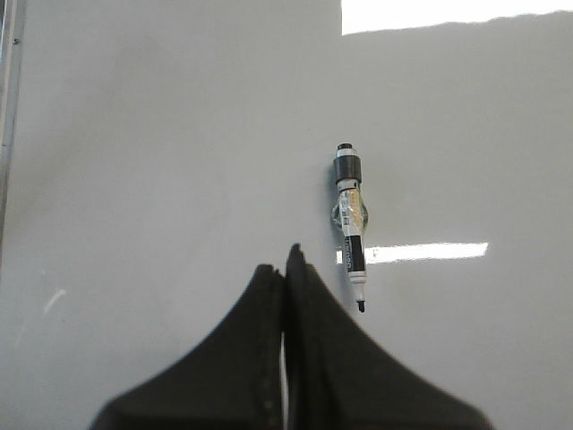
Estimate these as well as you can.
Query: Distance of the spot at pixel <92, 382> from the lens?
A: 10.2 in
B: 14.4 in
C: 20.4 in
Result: B
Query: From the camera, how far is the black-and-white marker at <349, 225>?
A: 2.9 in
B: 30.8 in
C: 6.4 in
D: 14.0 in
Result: D
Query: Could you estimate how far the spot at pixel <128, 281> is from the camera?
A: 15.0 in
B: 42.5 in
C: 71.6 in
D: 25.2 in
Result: A
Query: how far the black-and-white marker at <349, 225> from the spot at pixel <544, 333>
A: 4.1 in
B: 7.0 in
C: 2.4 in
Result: B
